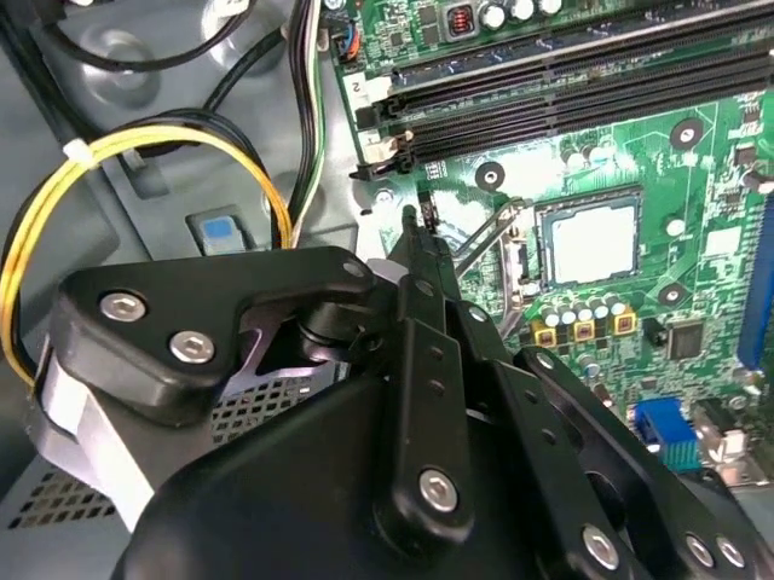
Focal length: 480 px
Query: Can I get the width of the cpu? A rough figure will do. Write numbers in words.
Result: Thirty-nine millimetres
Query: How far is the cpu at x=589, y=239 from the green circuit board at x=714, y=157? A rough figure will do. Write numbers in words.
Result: Fifty-six millimetres
